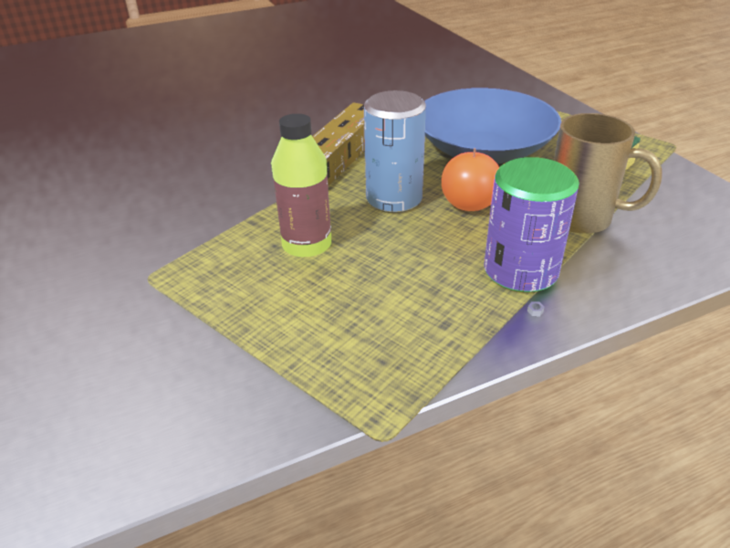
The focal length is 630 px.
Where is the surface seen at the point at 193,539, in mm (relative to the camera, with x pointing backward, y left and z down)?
(-1069, 291, 451)

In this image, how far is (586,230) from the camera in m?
0.68

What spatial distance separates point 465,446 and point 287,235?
72.0cm

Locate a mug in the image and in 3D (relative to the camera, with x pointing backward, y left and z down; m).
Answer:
(601, 167), at (-0.632, -0.238, -0.107)

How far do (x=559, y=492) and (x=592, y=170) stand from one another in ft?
2.31

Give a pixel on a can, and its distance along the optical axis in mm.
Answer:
[394, 150], 668 mm

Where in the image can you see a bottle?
(301, 189)

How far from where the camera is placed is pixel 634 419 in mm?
1244

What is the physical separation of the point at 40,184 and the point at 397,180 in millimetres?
458

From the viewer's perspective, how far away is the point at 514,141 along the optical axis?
2.774ft

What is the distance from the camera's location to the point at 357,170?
802mm

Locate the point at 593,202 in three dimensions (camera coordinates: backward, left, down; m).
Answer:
(-0.658, -0.239, -0.075)

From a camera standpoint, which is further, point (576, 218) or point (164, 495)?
point (576, 218)

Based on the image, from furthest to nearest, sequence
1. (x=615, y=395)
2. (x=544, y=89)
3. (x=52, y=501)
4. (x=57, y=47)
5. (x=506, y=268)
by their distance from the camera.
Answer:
(x=615, y=395) → (x=57, y=47) → (x=544, y=89) → (x=506, y=268) → (x=52, y=501)

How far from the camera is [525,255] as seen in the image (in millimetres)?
577

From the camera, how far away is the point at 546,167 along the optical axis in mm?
575

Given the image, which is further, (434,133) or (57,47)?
(57,47)

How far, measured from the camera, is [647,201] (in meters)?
0.66

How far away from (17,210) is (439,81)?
650 mm

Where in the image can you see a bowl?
[489, 123]

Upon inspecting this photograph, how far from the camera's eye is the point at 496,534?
1.06m
